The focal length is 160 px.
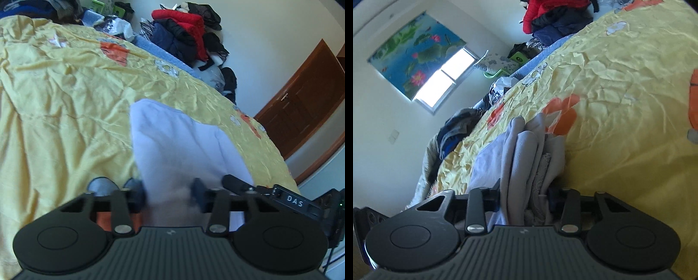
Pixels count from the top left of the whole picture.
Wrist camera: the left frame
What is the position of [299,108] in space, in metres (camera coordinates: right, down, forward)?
(1.780, -0.484, 1.659)

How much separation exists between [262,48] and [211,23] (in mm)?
793

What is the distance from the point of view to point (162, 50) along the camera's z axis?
60.1 cm

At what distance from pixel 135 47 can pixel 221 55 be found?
4.655 feet

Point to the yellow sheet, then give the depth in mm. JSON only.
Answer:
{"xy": [65, 108], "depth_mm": 158}

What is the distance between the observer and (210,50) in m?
1.392

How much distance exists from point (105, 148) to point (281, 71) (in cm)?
226.4

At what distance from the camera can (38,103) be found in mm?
135

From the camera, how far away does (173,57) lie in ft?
1.991

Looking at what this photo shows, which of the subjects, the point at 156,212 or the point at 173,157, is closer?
the point at 156,212

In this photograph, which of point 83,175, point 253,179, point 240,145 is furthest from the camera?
point 240,145

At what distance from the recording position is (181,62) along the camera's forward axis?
2.006ft

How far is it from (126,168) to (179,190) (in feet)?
0.191

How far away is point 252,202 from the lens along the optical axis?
0.257 feet

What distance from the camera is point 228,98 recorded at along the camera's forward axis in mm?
1707

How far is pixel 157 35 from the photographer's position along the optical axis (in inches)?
45.33

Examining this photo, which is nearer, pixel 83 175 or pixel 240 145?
pixel 83 175

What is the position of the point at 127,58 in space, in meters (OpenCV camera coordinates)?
(-0.111, -0.217, 0.364)
